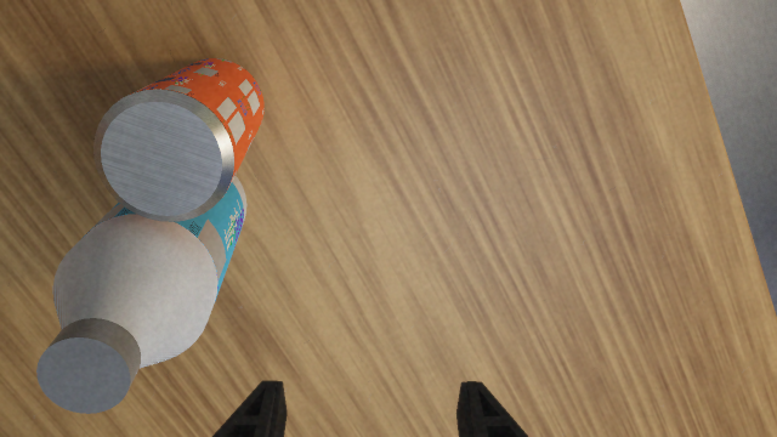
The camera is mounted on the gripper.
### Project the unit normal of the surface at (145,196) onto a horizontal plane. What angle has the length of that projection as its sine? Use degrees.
0

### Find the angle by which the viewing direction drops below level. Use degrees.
69

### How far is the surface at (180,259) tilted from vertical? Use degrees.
27

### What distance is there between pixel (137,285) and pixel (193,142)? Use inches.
2

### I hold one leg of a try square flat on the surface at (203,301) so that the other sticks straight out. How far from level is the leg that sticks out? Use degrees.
26

